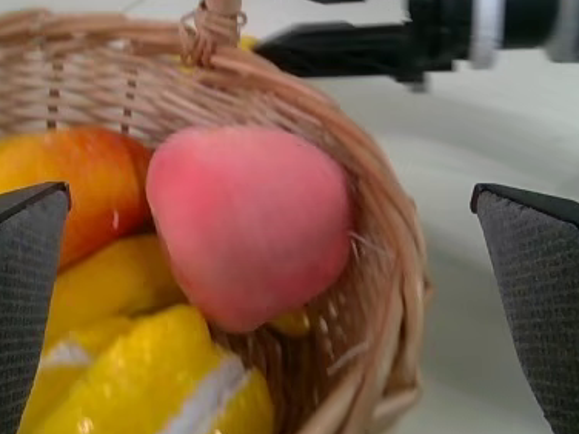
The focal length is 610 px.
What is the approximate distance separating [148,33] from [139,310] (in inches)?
4.17

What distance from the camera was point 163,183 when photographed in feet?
0.636

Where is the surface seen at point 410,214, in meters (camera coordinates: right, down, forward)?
(0.033, -0.001, 0.177)

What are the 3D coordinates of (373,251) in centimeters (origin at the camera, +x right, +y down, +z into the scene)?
(2.4, 1.0, 18.7)

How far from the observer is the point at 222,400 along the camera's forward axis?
0.174m

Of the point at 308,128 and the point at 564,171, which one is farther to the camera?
the point at 564,171

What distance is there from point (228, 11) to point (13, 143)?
9.0 centimetres

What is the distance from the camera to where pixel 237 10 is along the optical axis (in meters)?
0.217

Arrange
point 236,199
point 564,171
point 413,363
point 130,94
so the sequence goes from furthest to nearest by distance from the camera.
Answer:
point 564,171
point 130,94
point 236,199
point 413,363

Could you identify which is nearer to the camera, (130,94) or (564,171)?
(130,94)

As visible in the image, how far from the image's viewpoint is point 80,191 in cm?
19.9

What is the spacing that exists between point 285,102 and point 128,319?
3.80 inches

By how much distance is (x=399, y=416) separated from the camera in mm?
137

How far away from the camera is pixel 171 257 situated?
0.616 ft

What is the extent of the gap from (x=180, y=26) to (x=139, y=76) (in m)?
0.029

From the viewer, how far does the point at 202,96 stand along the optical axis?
0.787ft

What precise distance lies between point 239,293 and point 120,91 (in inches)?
4.27

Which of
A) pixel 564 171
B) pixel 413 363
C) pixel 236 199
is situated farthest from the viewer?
pixel 564 171

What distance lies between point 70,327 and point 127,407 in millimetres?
40

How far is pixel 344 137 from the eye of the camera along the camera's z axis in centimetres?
20.6

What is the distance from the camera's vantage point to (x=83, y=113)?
0.798ft

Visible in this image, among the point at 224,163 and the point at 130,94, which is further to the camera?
the point at 130,94

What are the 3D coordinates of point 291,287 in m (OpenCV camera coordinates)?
(0.000, 0.021, 0.188)
